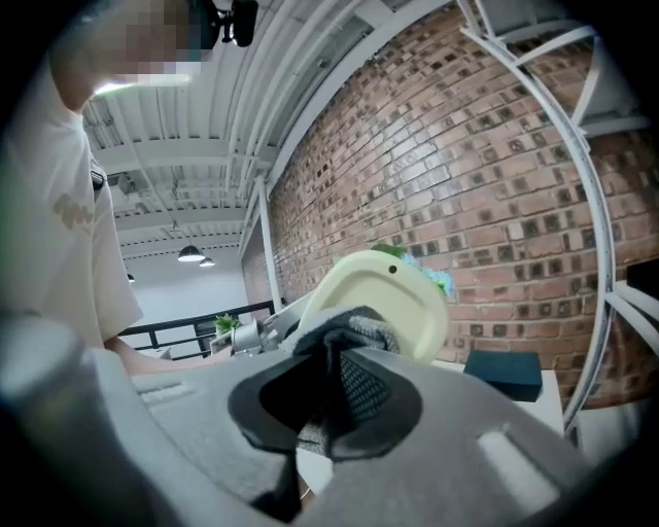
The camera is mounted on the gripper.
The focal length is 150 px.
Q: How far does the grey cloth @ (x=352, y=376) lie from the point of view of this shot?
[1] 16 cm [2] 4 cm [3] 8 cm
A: 3
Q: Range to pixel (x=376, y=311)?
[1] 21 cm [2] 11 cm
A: 2
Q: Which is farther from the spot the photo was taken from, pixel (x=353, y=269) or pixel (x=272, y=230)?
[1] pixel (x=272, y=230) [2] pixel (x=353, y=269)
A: 1
